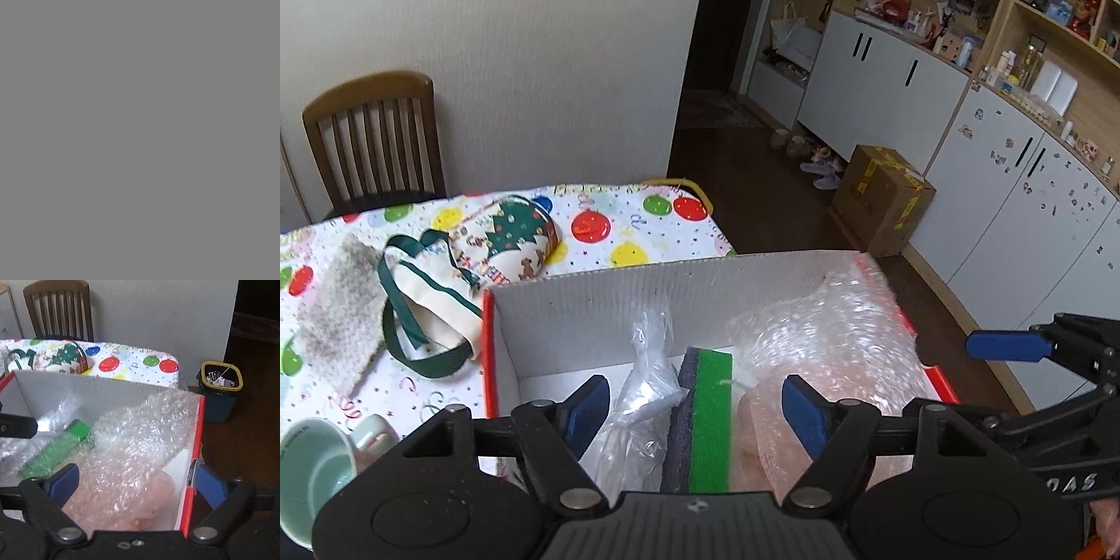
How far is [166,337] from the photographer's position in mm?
1213

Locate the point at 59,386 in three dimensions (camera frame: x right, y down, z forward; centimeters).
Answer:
(-11.2, -4.6, 30.3)

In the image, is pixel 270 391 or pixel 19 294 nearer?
pixel 19 294

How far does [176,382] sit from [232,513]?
38.3 cm

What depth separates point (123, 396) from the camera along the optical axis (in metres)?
0.287

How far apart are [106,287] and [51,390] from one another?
38.08 inches

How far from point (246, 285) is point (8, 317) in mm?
2427

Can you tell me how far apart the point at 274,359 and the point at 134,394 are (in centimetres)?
203.5

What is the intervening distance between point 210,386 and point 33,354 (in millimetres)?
904

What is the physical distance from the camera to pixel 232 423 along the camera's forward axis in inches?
52.01

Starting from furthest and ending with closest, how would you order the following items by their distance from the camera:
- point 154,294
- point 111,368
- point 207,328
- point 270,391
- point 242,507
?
point 270,391, point 207,328, point 154,294, point 111,368, point 242,507

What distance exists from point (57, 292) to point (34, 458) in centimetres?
115.4

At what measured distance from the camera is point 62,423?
278mm

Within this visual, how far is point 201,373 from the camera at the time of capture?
1.166 m

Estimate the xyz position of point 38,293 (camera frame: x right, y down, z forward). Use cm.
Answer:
(-57.1, -70.5, 105.2)

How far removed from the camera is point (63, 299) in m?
1.084

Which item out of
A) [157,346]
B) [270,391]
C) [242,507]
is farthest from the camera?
[270,391]

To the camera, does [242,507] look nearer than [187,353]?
Yes

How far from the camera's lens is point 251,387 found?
5.040 feet

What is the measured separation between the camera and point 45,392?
1.046 feet

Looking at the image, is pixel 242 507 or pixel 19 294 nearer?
pixel 242 507

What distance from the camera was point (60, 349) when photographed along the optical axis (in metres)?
0.444

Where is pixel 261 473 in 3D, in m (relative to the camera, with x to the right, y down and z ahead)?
(0.651, 0.292, 1.087)
